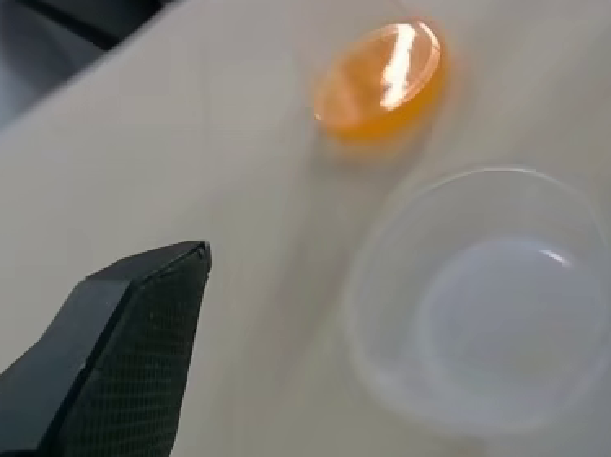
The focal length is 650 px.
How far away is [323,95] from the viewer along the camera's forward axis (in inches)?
17.97

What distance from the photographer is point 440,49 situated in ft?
1.375

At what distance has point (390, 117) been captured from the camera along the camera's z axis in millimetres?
408

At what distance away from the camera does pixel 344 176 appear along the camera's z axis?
0.426 meters

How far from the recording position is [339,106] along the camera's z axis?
437 mm

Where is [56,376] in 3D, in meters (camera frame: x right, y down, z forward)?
(-0.024, 0.014, 0.065)

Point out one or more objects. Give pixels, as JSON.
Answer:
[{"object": "clear funnel", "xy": [486, 300]}]

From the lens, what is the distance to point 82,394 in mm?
63

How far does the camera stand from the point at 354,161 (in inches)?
16.81

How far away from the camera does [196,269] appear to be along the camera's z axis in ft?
0.320

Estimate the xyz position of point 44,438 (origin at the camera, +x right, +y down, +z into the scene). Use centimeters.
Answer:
(-2.3, 1.8, 5.9)
